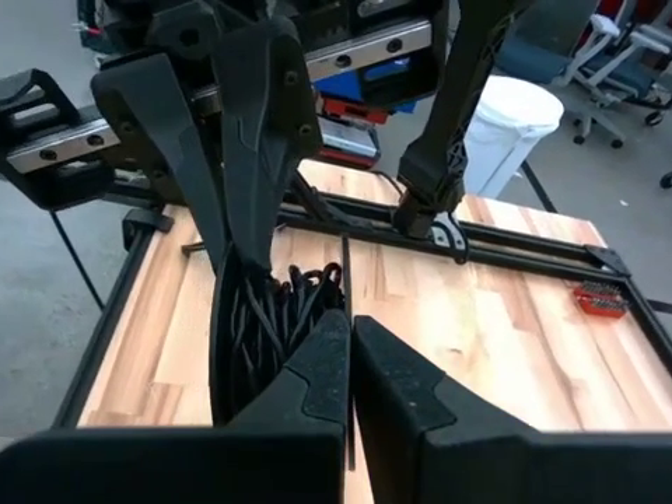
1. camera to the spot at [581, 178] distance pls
2947 mm.
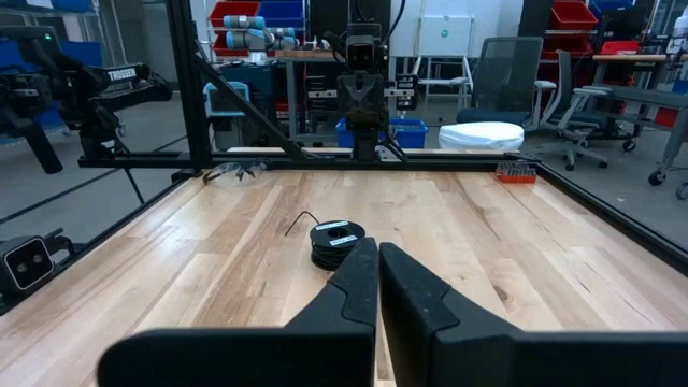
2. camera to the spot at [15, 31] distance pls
472 mm.
